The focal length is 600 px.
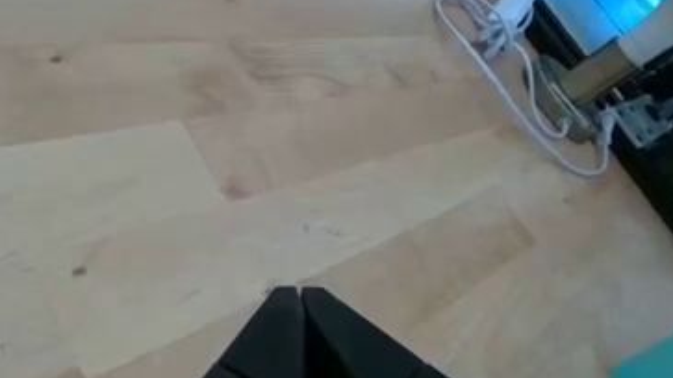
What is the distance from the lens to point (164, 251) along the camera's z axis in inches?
9.15

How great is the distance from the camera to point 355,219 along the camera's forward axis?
327 mm

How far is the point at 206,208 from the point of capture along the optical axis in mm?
260

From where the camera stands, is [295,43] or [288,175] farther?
[295,43]

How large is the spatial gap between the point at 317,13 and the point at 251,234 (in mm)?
210

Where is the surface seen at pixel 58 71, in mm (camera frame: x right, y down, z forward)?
(-119, -51, 243)

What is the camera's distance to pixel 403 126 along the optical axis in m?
0.415

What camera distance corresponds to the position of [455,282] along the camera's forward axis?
358 mm

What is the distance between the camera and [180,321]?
8.70 inches

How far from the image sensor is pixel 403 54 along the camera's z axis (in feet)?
1.558

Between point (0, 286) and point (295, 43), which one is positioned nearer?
point (0, 286)

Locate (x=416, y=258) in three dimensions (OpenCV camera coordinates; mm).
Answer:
(43, 39, 345)

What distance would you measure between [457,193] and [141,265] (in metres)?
0.247

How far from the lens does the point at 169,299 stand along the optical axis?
8.76 inches

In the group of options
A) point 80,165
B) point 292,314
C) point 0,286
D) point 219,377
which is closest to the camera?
point 219,377

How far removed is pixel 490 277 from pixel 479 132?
14.3cm

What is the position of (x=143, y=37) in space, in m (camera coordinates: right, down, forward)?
(-0.097, -0.076, 0.291)

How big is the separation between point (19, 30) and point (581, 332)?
1.267 feet

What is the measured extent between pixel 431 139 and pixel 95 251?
0.896ft

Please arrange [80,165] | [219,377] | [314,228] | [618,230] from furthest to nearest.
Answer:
1. [618,230]
2. [314,228]
3. [80,165]
4. [219,377]

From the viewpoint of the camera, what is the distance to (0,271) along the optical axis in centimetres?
18.3

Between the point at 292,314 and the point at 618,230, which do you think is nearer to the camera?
the point at 292,314
